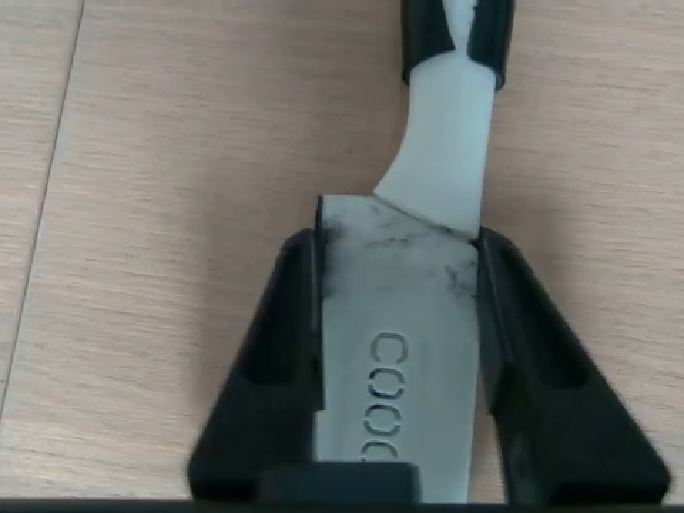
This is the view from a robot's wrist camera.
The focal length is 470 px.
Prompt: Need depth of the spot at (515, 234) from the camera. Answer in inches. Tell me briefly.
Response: The distance between the lens and the spot at (515, 234) is 5.7 inches.

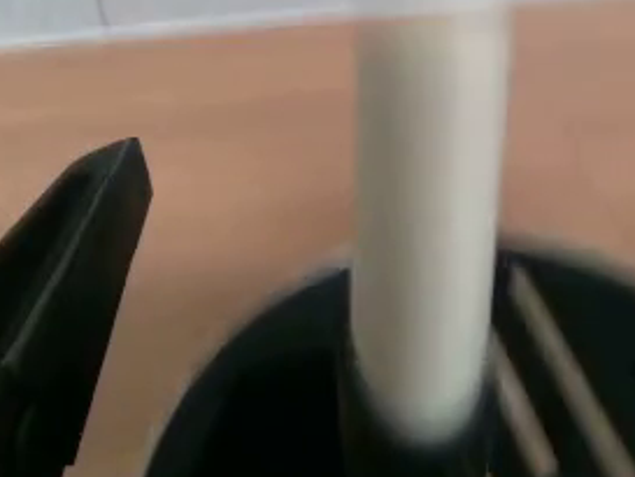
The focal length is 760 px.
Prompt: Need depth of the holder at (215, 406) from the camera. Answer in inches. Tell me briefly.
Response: The distance between the lens and the holder at (215, 406) is 6.8 inches.

